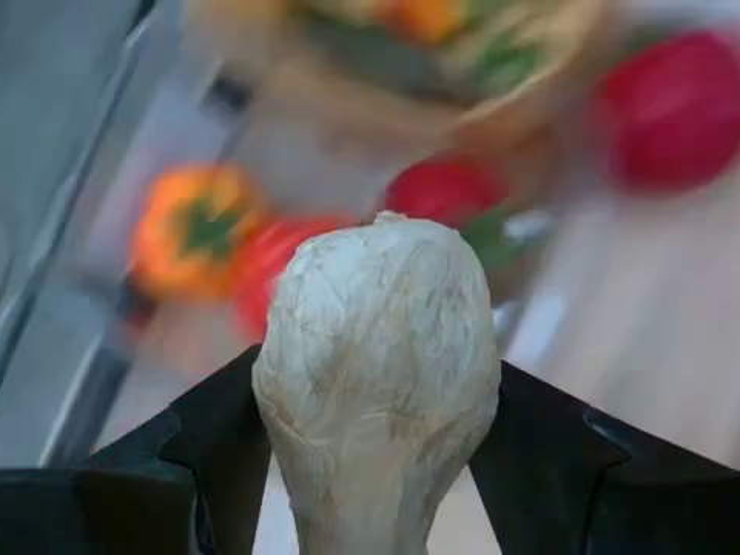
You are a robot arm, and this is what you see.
Operator: Left or right: where is the orange pepper near (x=191, y=230) relative to the jaws?
A) right B) left
Robot: B)
Operator: At what distance from the camera does the orange pepper near (x=191, y=230) appear?
A) 26.7 cm B) 54.3 cm
Robot: A)
Operator: Please find the distance between the white garlic bulb near (x=376, y=363) and the gripper's fingertips.
A) 4.2 cm B) 6.0 cm
Robot: A)
